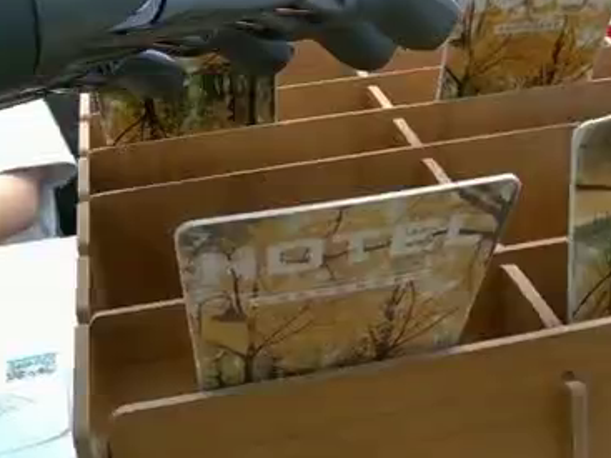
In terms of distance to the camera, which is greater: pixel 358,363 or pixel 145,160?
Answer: It's pixel 145,160.
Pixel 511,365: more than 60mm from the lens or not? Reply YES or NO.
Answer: YES
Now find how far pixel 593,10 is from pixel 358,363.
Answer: Just about 144mm.
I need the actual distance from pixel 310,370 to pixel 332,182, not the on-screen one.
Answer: Looks like 74mm.
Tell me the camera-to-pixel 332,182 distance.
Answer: I'd estimate 203mm.
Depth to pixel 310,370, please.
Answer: Pixel 310,370 sits about 142mm away.
